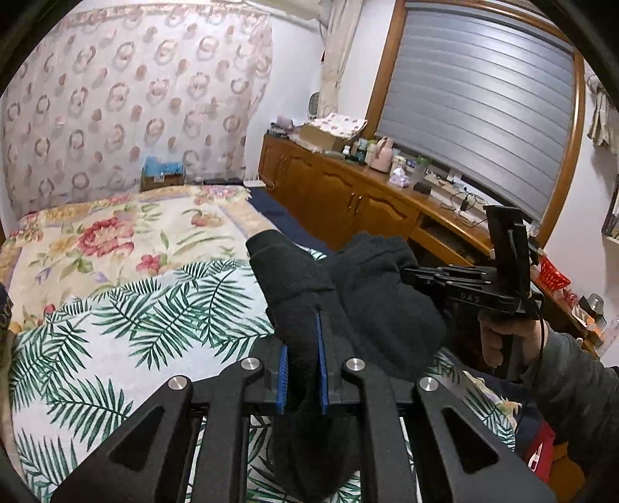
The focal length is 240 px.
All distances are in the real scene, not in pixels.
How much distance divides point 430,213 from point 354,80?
1.348 metres

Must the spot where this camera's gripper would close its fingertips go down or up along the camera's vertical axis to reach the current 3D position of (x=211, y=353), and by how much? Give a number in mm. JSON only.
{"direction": "down", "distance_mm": 56}

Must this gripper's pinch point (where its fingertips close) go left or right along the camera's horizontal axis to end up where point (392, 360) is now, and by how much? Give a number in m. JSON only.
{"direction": "right", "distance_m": 0.058}

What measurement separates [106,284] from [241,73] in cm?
176.8

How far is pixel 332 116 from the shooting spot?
1664mm

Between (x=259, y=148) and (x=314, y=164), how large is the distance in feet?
2.335

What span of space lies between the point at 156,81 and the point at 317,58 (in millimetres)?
1427

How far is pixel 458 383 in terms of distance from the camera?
9.04 inches

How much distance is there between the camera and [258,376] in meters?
0.074

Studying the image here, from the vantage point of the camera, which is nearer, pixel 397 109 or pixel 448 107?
pixel 448 107

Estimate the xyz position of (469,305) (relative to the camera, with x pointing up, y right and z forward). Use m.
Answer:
(-0.039, 0.143, 0.166)

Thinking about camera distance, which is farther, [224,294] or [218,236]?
[218,236]

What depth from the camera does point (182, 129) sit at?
4.670 ft

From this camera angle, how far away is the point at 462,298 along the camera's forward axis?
0.172m

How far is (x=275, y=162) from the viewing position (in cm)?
186.7

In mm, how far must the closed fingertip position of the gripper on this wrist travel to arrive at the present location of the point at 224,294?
170

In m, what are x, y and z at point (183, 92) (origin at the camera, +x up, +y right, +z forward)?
(1.224, -0.875, 1.254)

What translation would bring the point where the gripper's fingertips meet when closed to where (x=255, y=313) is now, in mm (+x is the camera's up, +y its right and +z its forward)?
(-25, -54, 132)

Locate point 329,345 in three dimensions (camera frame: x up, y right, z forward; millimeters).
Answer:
(-33, 10, 88)

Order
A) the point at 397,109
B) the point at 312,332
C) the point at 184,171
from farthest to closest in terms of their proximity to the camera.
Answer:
the point at 184,171 > the point at 397,109 > the point at 312,332

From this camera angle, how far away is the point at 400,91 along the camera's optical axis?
4.347 feet

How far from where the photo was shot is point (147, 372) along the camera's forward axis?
0.554 ft

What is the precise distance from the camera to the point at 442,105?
113.3 cm

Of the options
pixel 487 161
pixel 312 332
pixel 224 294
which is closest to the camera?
pixel 312 332

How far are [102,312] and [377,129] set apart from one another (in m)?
1.925

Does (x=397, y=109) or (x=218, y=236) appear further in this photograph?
(x=397, y=109)

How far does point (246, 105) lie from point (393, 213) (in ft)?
4.680
